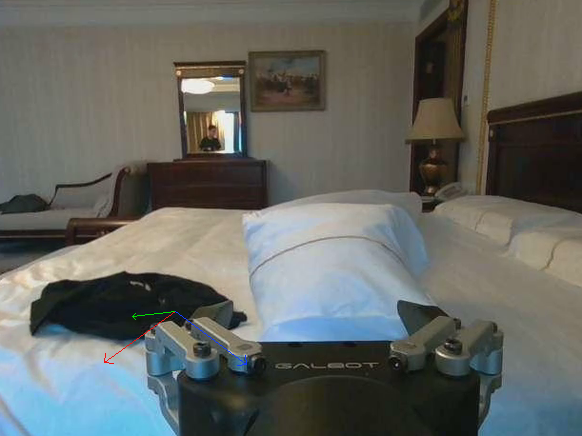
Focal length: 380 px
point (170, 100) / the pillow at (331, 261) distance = 3.78m
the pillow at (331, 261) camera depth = 0.61m
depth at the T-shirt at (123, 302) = 0.74m
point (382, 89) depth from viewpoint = 3.89m
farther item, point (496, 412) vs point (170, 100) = Point (170, 100)
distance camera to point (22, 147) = 3.99m
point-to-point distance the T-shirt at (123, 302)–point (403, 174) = 3.69m
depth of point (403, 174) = 4.04m
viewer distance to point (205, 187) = 3.62m
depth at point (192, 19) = 3.77m
